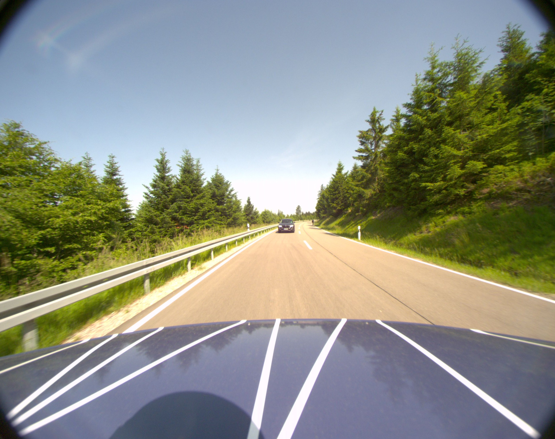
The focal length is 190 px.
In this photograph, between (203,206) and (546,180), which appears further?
(203,206)

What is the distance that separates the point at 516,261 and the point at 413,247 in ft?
15.4

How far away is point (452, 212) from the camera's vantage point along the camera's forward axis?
10750 mm

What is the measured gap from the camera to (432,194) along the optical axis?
11730 mm

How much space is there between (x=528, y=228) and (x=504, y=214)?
144cm

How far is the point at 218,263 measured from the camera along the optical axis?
7910 millimetres

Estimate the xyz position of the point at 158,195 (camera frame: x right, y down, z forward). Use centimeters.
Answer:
(-1197, -260, 1946)

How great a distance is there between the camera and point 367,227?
1911cm

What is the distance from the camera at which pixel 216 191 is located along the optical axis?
24489 mm

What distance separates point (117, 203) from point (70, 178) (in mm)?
1975

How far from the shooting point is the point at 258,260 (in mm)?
8132

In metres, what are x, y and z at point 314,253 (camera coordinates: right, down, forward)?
(1.69, 1.53, 9.30)

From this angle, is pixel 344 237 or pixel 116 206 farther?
pixel 344 237

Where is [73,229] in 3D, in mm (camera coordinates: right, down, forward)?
(-8070, 291, 7676)

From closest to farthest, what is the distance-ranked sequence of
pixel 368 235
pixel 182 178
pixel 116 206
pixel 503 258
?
pixel 503 258
pixel 116 206
pixel 368 235
pixel 182 178

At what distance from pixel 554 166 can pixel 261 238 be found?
16380mm

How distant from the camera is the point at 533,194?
25.2ft

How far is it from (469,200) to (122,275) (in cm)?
1511

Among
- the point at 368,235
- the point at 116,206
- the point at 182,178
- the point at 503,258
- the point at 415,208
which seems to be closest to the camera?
the point at 503,258

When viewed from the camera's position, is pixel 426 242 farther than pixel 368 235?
No

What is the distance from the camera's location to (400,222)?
14452mm

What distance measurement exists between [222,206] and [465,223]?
21485mm

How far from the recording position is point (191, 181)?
20.8m
